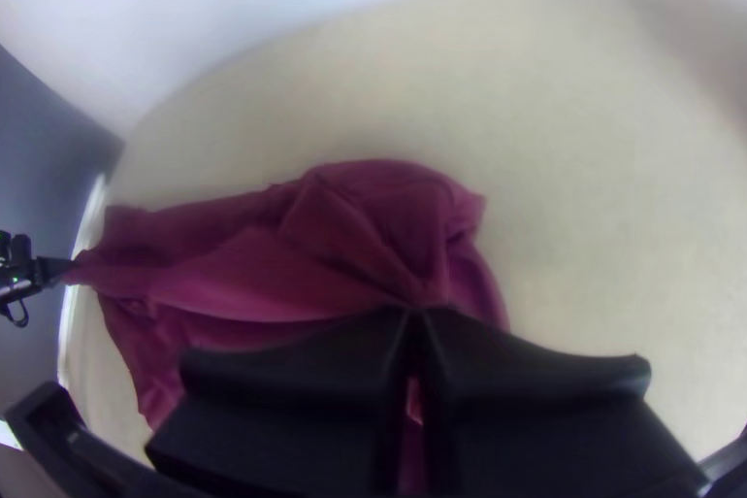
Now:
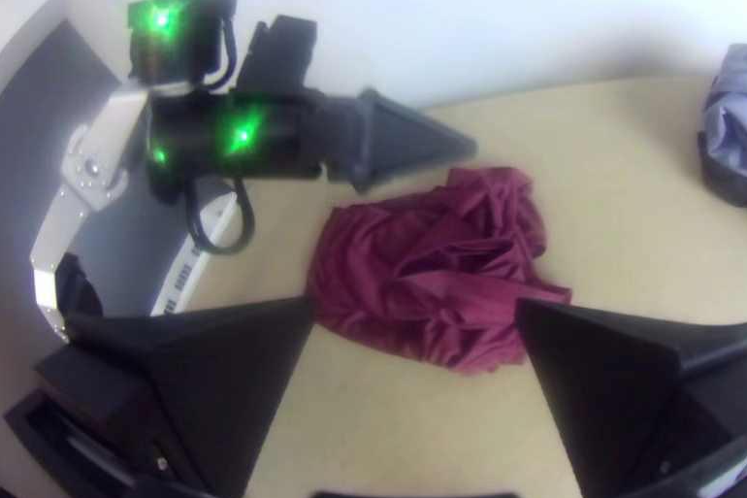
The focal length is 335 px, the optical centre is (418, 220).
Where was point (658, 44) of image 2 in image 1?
out of view
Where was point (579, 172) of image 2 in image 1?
[543, 165]
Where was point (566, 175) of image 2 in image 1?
[507, 171]
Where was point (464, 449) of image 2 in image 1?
out of view
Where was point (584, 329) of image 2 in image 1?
on the gripper
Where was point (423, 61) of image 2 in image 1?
out of view
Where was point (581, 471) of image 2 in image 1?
on the gripper
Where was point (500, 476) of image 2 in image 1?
out of view
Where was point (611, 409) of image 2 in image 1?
on the gripper
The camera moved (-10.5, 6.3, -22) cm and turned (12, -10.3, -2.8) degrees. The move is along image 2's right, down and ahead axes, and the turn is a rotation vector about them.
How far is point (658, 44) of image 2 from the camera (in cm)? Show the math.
Match in image 1: out of view, so can't triangulate
Estimated depth ≈ 40.0 cm
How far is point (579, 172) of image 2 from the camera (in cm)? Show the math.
Match in image 1: (543, 165)
Lens distortion: too large to triangulate
Estimated depth ≈ 35.0 cm
